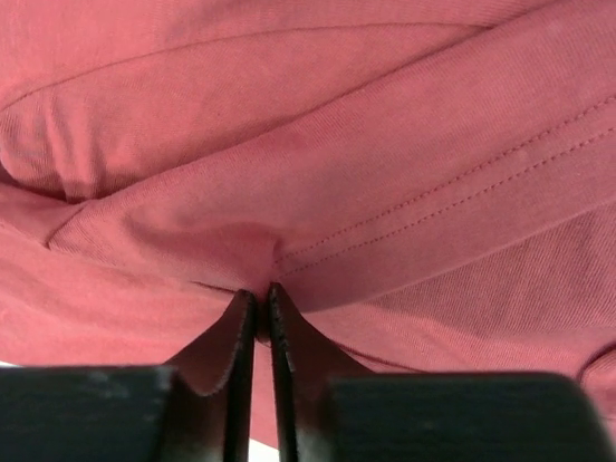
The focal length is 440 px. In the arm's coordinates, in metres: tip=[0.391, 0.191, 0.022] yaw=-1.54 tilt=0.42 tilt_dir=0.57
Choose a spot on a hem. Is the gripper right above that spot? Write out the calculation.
Hem: at (460, 183)
Going straight down, the gripper lands at: (263, 281)
Offset right in the image ≈ 0.055 m
Offset up in the image ≈ 0.040 m
Image right, in the arm's axes = (cos(yaw), sin(yaw)) = (cos(-1.54), sin(-1.54)) = (0.031, -1.000)
Image up, in the arm's axes = (-sin(yaw), cos(yaw)) = (1.000, 0.031)
Move = offset right * image right + offset up * image up = 0.055 * (0.031, -1.000) + 0.040 * (1.000, 0.031) = (0.042, -0.054) m
New position = tip + move = (0.391, 0.191) + (0.042, -0.054) = (0.433, 0.137) m
Length of the move = sqrt(0.042^2 + (-0.054)^2) = 0.068 m
Lined up (within 0.02 m)? 0.068 >= 0.02, so no
